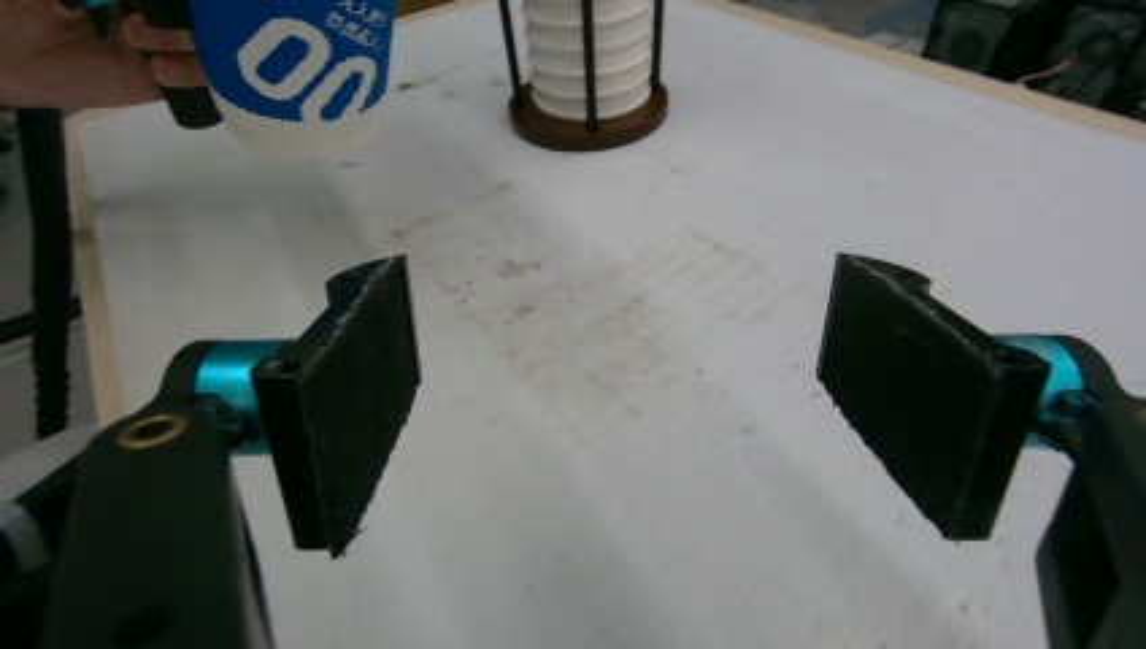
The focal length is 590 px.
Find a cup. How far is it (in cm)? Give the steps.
Pixel: (293, 52)
Edge pixels: (209, 78), (387, 78)
Apparent size = 387 - 209 = 178 px
Physical size ≈ 5.5 cm
Depth = focal length × physical size / apparent size = 590 × 5.5 / 178 = 18.2 cm
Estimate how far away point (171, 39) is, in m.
0.245
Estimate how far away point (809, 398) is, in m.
0.222
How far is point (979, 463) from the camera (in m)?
0.072
